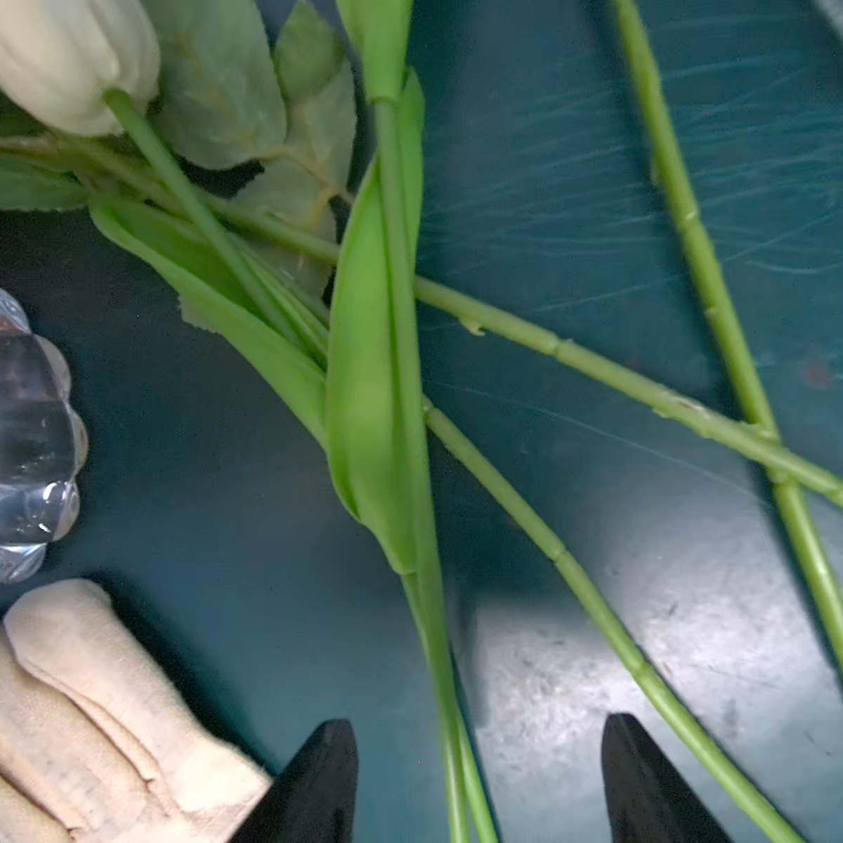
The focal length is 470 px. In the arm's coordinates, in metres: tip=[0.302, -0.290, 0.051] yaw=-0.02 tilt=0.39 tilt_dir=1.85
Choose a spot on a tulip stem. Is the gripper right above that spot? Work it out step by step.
Tulip stem: at (435, 657)
Going straight down, the gripper lands at: (498, 627)
Error right in the picture: about -0.017 m
Error up in the picture: about -0.006 m
Picture right, in the arm's axes = (cos(yaw), sin(yaw)) = (cos(-0.02), sin(-0.02)) = (1.000, -0.020)
Picture up, in the arm's axes = (-sin(yaw), cos(yaw)) = (0.020, 1.000)
Move = error right * picture right + error up * picture up = -0.017 * (1.000, -0.020) + (-0.006) * (0.020, 1.000) = (-0.017, -0.006) m
New position = tip + move = (0.302, -0.290) + (-0.017, -0.006) = (0.285, -0.296) m
Length of the move = sqrt((-0.017)^2 + (-0.006)^2) = 0.018 m
Lined up (within 0.02 m)? 0.018 < 0.02, so yes
